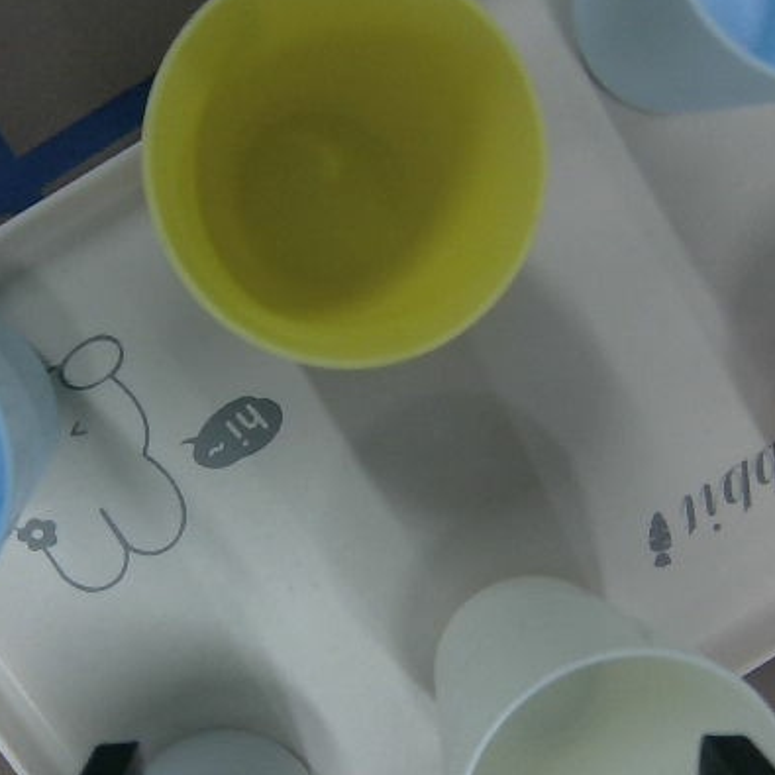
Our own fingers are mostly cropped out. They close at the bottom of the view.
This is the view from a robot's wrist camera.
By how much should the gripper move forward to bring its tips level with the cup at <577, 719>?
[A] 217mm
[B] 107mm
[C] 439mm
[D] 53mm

B

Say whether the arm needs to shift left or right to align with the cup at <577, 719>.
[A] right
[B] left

A

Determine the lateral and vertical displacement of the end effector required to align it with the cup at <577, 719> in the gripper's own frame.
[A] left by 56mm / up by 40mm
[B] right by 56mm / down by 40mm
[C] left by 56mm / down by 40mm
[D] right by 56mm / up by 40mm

B

